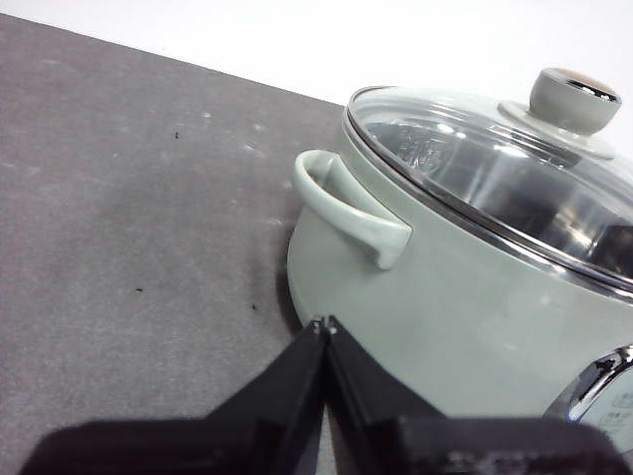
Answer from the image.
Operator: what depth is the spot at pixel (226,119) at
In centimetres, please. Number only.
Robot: 56.4
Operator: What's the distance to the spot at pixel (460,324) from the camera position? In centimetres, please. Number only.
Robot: 21.1
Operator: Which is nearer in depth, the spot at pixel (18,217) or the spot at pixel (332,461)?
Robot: spot at pixel (332,461)
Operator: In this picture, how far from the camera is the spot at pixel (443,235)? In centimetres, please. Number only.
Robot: 20.6
